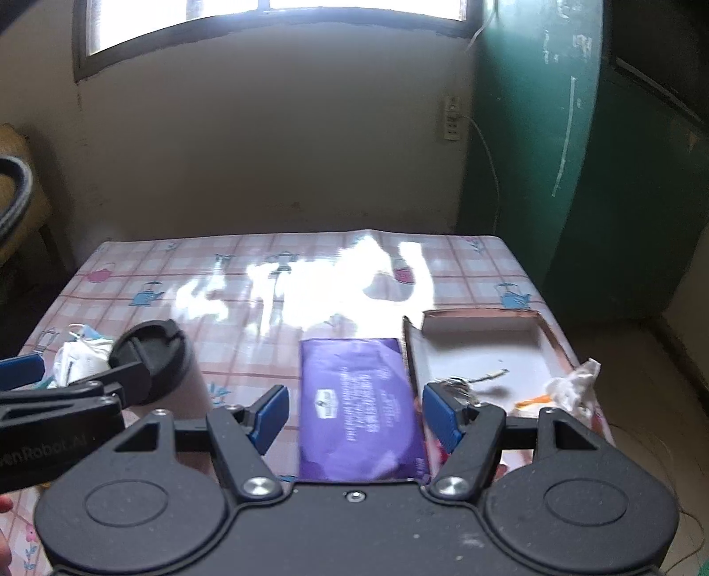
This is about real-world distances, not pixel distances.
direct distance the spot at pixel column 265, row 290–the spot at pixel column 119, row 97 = 37.0 inches.
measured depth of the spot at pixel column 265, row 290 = 17.6 inches.
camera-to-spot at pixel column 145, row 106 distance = 28.7 inches.
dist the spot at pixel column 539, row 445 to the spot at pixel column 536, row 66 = 33.7 inches.
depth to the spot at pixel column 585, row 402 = 10.0 inches.
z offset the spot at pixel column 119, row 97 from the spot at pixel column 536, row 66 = 5.7 inches.
